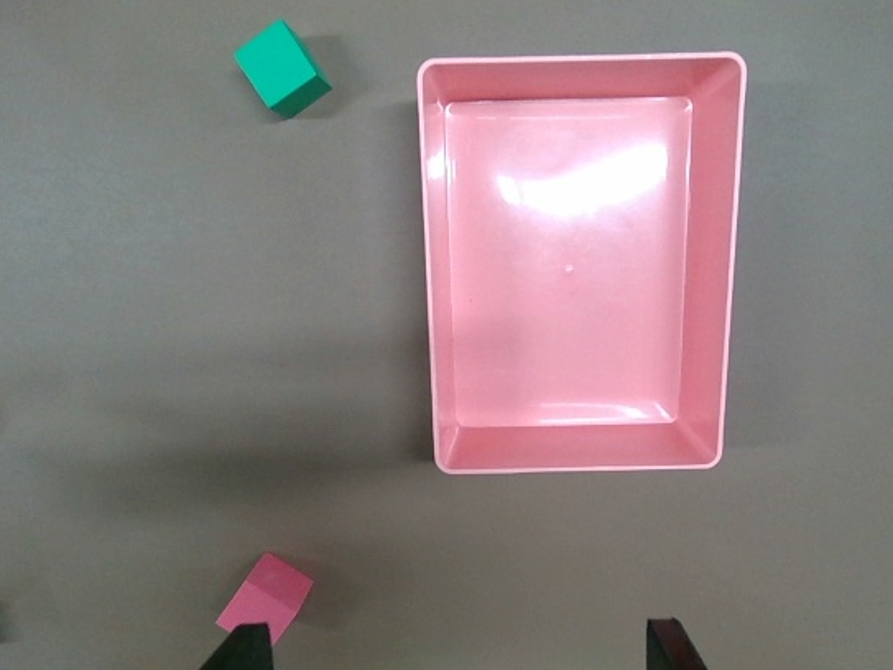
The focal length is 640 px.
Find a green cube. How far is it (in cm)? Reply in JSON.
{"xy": [282, 66], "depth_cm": 50.6}
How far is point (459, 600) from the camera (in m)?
0.680
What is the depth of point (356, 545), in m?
0.664
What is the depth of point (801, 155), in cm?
56.7
